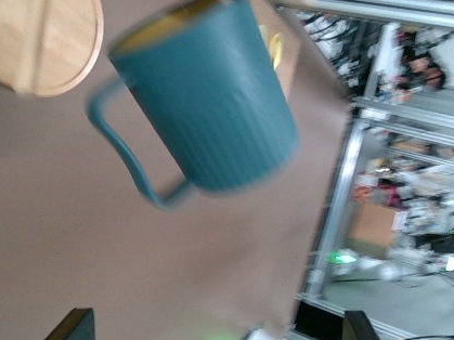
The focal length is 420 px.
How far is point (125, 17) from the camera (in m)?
0.494
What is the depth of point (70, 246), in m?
0.508
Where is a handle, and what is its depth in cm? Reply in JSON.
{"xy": [173, 198], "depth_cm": 28.2}
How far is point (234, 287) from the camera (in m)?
1.114
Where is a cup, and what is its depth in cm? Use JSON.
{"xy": [195, 67], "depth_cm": 20.7}
